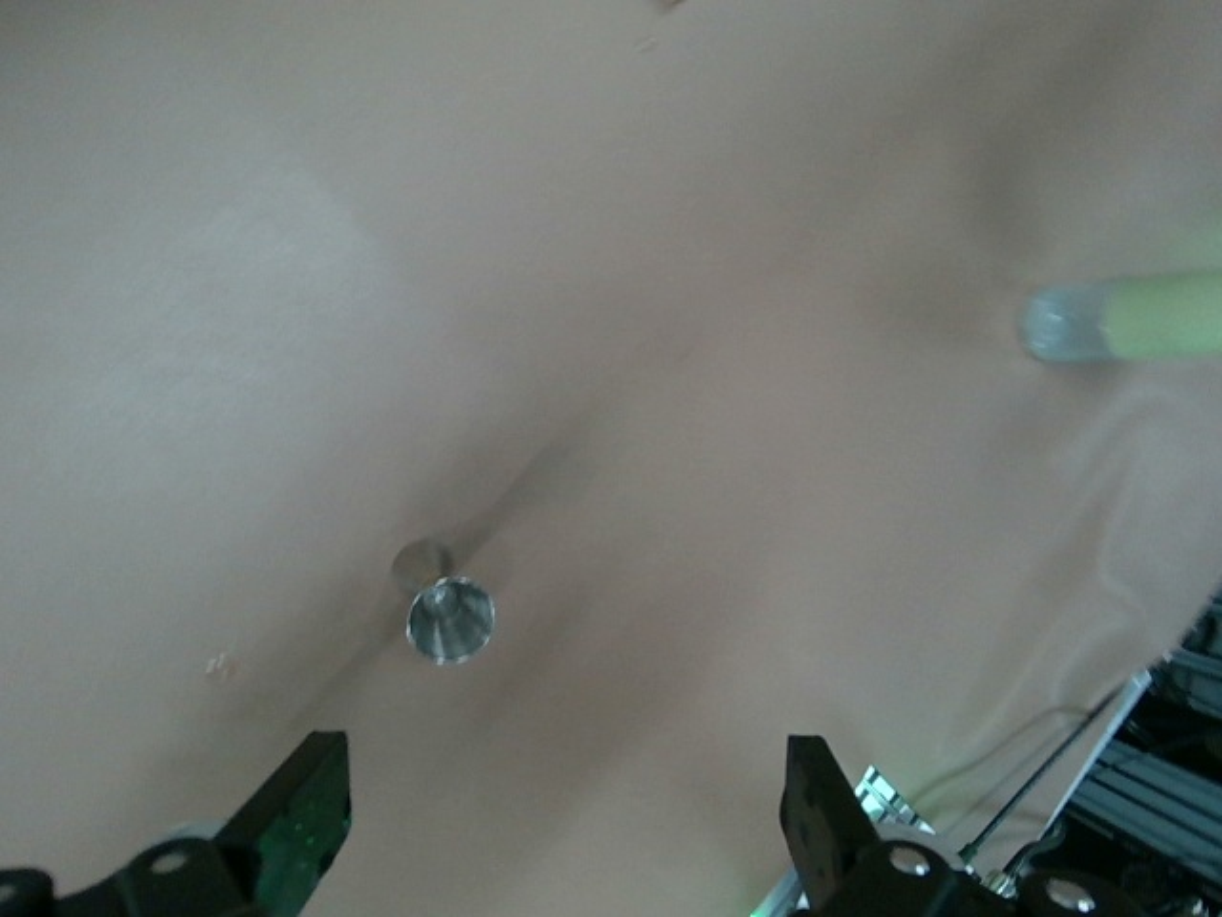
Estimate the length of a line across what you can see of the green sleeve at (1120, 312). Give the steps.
Real size: about 7.0 cm
Endpoints: (1118, 277), (1124, 359)
Apparent size = sqrt((1124 - 1118)^2 + (359 - 277)^2) = 82 px
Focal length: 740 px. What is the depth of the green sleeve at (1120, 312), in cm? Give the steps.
Distance = focal length * real size / apparent size = 740 * 7.0 / 82 = 63.2 cm
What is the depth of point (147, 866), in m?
0.102
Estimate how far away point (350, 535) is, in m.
0.488
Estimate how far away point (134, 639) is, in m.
0.446
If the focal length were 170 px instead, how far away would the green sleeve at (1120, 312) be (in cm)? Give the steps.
Distance = focal length * real size / apparent size = 170 * 7.0 / 82 = 14.5 cm
